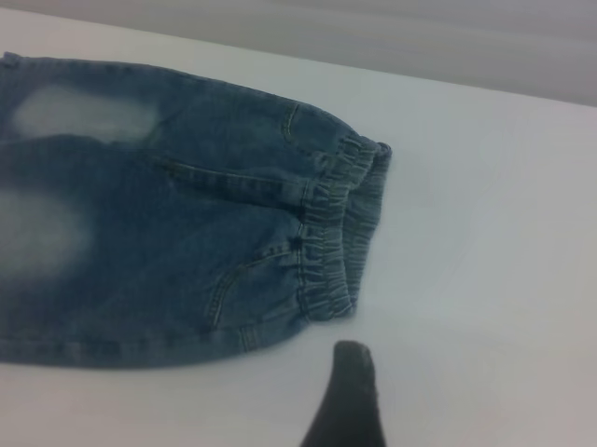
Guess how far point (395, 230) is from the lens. 22.0 in
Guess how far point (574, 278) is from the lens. 20.8 in
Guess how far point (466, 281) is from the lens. 20.6 in
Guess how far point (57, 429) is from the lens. 16.6 in
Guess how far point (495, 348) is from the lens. 18.9 in
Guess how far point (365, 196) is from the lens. 22.9 in
